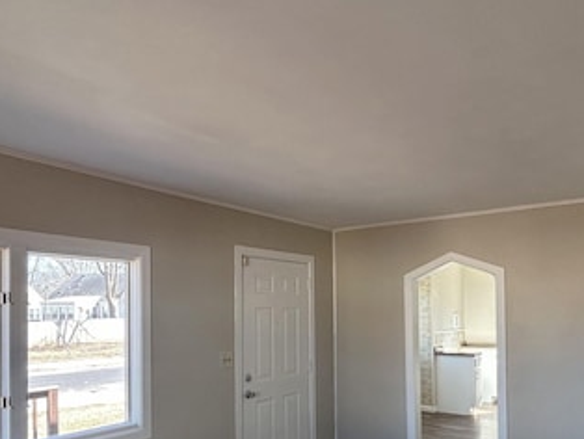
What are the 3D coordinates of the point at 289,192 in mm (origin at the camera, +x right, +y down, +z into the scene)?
(-1, -172, 3832)

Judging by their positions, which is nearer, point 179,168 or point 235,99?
point 235,99

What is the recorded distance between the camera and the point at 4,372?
9.25ft

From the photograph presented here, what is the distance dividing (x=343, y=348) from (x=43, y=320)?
3.04 m

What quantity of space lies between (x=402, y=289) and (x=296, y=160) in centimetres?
233

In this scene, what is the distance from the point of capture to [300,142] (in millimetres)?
2743

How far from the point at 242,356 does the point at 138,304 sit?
111 cm

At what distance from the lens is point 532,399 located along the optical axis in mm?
3832

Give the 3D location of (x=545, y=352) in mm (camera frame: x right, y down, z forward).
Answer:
(2173, 1132, 3847)

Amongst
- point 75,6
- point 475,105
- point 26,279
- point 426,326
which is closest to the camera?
point 75,6

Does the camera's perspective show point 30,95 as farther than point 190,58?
Yes

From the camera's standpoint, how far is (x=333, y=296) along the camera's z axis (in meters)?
5.31

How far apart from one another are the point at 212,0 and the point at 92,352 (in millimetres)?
2515

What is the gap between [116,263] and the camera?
352 cm

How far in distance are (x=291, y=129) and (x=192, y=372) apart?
7.14ft

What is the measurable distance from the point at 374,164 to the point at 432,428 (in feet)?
15.3

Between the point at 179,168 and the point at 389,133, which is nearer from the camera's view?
the point at 389,133

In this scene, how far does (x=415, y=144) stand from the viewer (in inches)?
107

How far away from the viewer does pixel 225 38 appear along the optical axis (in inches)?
70.1

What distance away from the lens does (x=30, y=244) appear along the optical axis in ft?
9.93

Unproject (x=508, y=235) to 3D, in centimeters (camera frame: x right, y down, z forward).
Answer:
(194, 16, 423)

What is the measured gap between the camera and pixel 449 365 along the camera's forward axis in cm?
729

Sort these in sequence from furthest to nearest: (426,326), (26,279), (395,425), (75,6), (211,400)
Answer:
(426,326)
(395,425)
(211,400)
(26,279)
(75,6)
